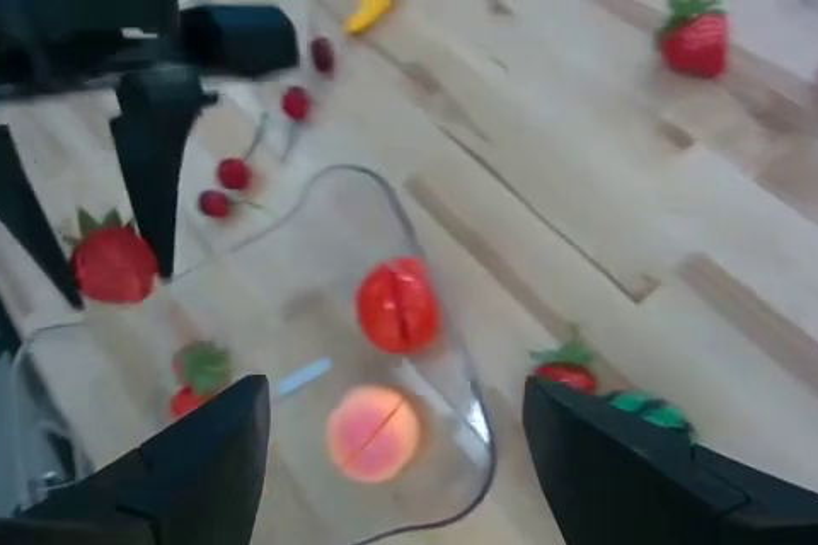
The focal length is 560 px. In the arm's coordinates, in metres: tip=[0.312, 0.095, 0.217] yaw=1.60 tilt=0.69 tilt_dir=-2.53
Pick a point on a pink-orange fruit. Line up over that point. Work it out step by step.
Pink-orange fruit: at (370, 433)
Spot straight below the gripper: (547, 410)
Offset right in the image ≈ -0.088 m
Offset up in the image ≈ -0.012 m
Image right, in the arm's axes = (cos(yaw), sin(yaw)) = (cos(1.60), sin(1.60)) = (-0.029, 1.000)
Image up, in the arm's axes = (-sin(yaw), cos(yaw)) = (-1.000, -0.029)
Move = offset right * image right + offset up * image up = -0.088 * (-0.029, 1.000) + (-0.012) * (-1.000, -0.029) = (0.015, -0.088) m
New position = tip + move = (0.312, 0.095) + (0.015, -0.088) = (0.327, 0.007) m
Distance to move = sqrt(0.015^2 + (-0.088)^2) = 0.089 m
Lined up before moving (within 0.02 m)? 0.089 >= 0.02, so no
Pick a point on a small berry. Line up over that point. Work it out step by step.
Small berry: at (195, 382)
Spot straight below the gripper: (547, 410)
Offset right in the image ≈ -0.228 m
Offset up in the image ≈ 0.020 m
Image right, in the arm's axes = (cos(yaw), sin(yaw)) = (cos(1.60), sin(1.60)) = (-0.029, 1.000)
Image up, in the arm's axes = (-sin(yaw), cos(yaw)) = (-1.000, -0.029)
Move = offset right * image right + offset up * image up = -0.228 * (-0.029, 1.000) + 0.020 * (-1.000, -0.029) = (-0.013, -0.229) m
New position = tip + move = (0.312, 0.095) + (-0.013, -0.229) = (0.299, -0.134) m
Distance to move = sqrt((-0.013)^2 + (-0.229)^2) = 0.229 m
Lined up before moving (within 0.02 m)? 0.229 >= 0.02, so no
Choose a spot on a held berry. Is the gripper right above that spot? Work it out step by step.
Held berry: at (116, 264)
Spot straight below the gripper: (547, 410)
Offset right in the image ≈ -0.132 m
Offset up in the image ≈ 0.053 m
Image right, in the arm's axes = (cos(yaw), sin(yaw)) = (cos(1.60), sin(1.60)) = (-0.029, 1.000)
Image up, in the arm's axes = (-sin(yaw), cos(yaw)) = (-1.000, -0.029)
Move = offset right * image right + offset up * image up = -0.132 * (-0.029, 1.000) + 0.053 * (-1.000, -0.029) = (-0.049, -0.134) m
New position = tip + move = (0.312, 0.095) + (-0.049, -0.134) = (0.263, -0.039) m
Distance to move = sqrt((-0.049)^2 + (-0.134)^2) = 0.143 m
Lined up (within 0.02 m)? 0.143 >= 0.02, so no
